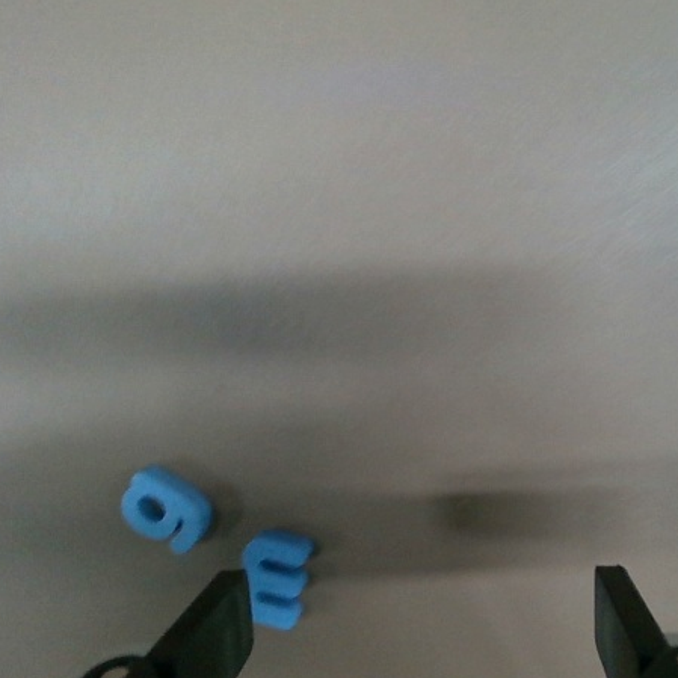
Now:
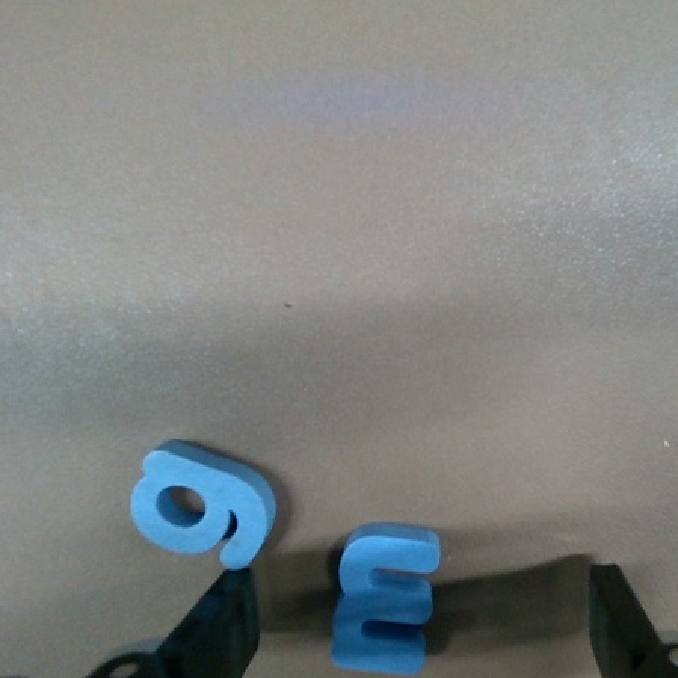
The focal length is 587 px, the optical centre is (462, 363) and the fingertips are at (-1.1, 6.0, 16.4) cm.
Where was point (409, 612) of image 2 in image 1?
[287, 589]
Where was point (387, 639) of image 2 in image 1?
[273, 605]
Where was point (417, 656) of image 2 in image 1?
[292, 616]
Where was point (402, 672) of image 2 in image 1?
[283, 627]
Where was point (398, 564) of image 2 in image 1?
[279, 558]
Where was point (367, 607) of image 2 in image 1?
[259, 582]
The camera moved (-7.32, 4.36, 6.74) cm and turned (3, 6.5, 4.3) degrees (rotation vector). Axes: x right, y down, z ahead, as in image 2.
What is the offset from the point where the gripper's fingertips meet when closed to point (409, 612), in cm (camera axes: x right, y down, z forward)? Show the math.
Match in image 1: (287, 589)
Lens distortion: small
Corrected for the turn = (287, 589) rotated by (-3, -6.5, -4.3) degrees = (227, 651)
Shift in x = 227 − 409 = -182 px
Pixels from centre = 227 − 462 = -235 px
Depth = (focal length × move right − pixels from centre × move ahead) / shift = (587 × (-7.32) − (-235) × 6.74) / (-182) = (-4296.84 − (-1583.9)) / (-182) = -2712.94 / (-182) = 14.9 cm
Right of the camera = (x − centre x) × depth / focal length = (409 − 462) × 14.9 / 587 = -1.3 cm
Down from the camera = (y − centre y) × depth / focal length = (612 − 363) × 14.9 / 587 = 6.3 cm
From the fingertips = (right, down, depth) − fingertips = (-1.3, 6.3, 14.9) − (-1.1, 6.0, 16.4) = (-0.2, 0.3, -1.5) cm
Would closing now pinch that exact spot? yes
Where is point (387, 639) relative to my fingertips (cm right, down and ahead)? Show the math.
Match in image 1: (273, 605)
Lens distortion: small
Corrected for the turn = (273, 605) rotated by (-3, -6.5, -4.3) degrees = (212, 671)
Shift in x = 212 − 387 = -175 px
Pixels from centre = 212 − 462 = -250 px
Depth = (focal length × move right − pixels from centre × move ahead) / shift = (587 × (-7.32) − (-250) × 6.74) / (-175) = (-4296.84 − (-1685)) / (-175) = -2611.84 / (-175) = 14.9 cm
Right of the camera = (x − centre x) × depth / focal length = (387 − 462) × 14.9 / 587 = -1.9 cm
Down from the camera = (y − centre y) × depth / focal length = (639 − 363) × 14.9 / 587 = 7.0 cm
From the fingertips = (right, down, depth) − fingertips = (-1.9, 7.0, 14.9) − (-1.1, 6.0, 16.4) = (-0.8, 1.0, -1.5) cm
Would closing now pinch that exact spot? yes
